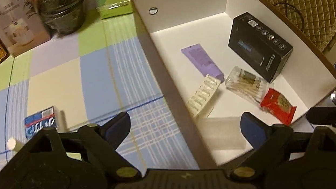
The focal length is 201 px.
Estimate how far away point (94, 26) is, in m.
0.483
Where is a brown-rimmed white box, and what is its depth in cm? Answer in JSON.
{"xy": [190, 2], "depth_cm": 44.8}
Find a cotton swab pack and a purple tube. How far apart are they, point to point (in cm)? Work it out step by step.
Cotton swab pack: at (245, 82), depth ≈ 35.0 cm
Purple tube: at (202, 60), depth ≈ 39.1 cm
Offset across the image ≈ 8.7 cm
Depth offset = 39.1 − 35.0 = 4.1 cm
Total distance = √(offset across the image² + depth offset²) = √(8.7² + 4.1²) = 9.6 cm
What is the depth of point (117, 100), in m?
0.356
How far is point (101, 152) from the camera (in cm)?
7.0
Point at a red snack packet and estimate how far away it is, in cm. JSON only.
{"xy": [278, 104], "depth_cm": 32.0}
